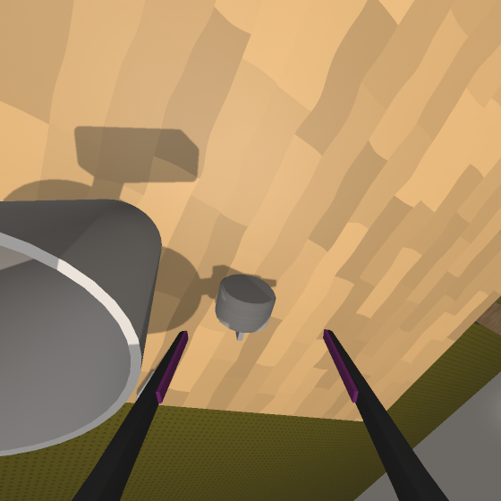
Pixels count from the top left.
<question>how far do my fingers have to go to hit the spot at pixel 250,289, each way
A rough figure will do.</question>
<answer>left: 0 inches, then up: 1 inch, then forward: 1 inch</answer>
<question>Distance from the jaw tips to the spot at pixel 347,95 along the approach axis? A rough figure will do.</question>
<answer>2 inches</answer>
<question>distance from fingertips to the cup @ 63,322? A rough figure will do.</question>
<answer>4 inches</answer>
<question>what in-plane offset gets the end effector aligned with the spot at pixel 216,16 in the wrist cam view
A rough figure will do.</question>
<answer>left: 1 inch, then up: 7 inches</answer>
